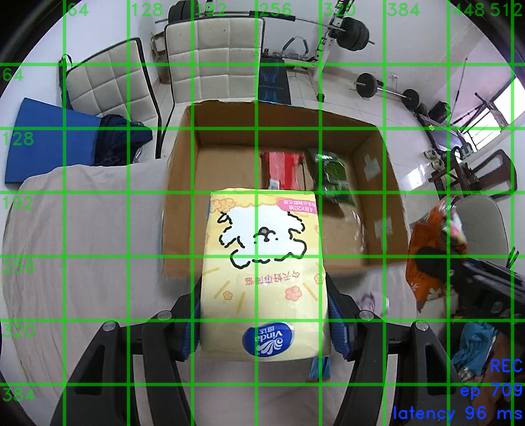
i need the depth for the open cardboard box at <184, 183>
I'd say 28.1 centimetres.

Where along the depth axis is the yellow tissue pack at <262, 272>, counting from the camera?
9.0 centimetres.

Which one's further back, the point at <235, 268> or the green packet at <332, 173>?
The green packet at <332, 173> is more distant.

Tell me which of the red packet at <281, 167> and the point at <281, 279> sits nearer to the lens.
I'd say the point at <281, 279>.

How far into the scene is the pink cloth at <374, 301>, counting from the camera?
Close to 32.0 centimetres.

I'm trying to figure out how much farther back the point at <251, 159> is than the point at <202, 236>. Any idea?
Just about 5.2 centimetres.

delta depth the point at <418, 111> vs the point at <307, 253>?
Roughly 159.7 centimetres farther from the camera.

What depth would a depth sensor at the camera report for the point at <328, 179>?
32.9 centimetres or so.

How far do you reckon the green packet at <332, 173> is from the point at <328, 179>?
About 1.6 centimetres apart.

